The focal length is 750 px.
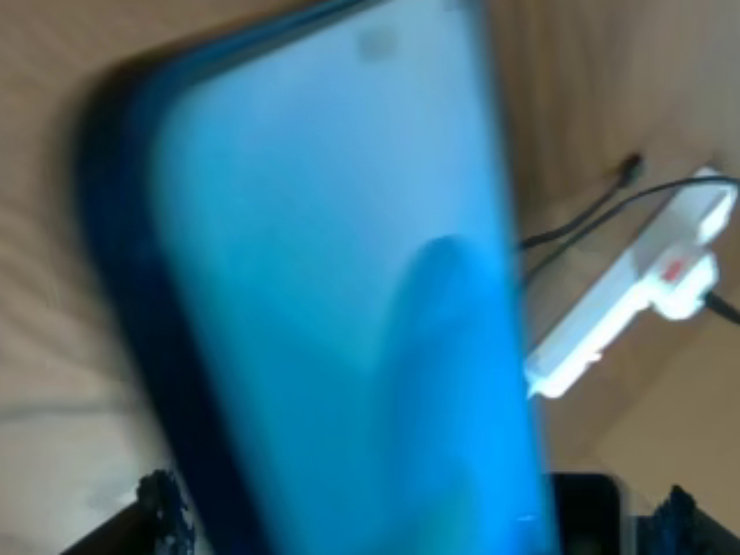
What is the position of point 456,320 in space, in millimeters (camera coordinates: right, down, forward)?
(11, 5, 90)

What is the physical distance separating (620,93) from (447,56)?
32.7cm

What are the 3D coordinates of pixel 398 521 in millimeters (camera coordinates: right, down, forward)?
(3, 25, 77)

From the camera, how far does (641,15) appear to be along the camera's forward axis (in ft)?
1.14

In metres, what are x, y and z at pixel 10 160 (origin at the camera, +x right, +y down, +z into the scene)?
(-0.089, -0.029, 0.191)

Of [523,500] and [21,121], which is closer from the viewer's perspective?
[523,500]

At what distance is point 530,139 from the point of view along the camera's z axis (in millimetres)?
352

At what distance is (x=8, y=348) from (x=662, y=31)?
1.062 ft

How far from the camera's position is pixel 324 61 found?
64 millimetres

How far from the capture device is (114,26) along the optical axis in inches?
7.32

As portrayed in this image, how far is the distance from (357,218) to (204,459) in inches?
0.99

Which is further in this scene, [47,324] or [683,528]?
[47,324]

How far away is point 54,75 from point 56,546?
20.7 centimetres

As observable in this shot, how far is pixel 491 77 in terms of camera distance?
0.30 m

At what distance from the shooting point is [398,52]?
0.08 meters

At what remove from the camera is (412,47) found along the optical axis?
0.08 m

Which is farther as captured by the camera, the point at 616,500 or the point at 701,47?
the point at 701,47

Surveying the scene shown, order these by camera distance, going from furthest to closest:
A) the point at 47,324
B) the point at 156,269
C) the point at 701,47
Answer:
1. the point at 701,47
2. the point at 47,324
3. the point at 156,269

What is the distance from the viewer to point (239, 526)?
58mm

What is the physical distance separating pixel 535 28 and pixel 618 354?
50.2 cm

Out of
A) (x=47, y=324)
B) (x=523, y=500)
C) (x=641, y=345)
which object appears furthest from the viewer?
(x=641, y=345)

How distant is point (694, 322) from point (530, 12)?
70.4cm

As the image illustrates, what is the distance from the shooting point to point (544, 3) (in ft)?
0.95
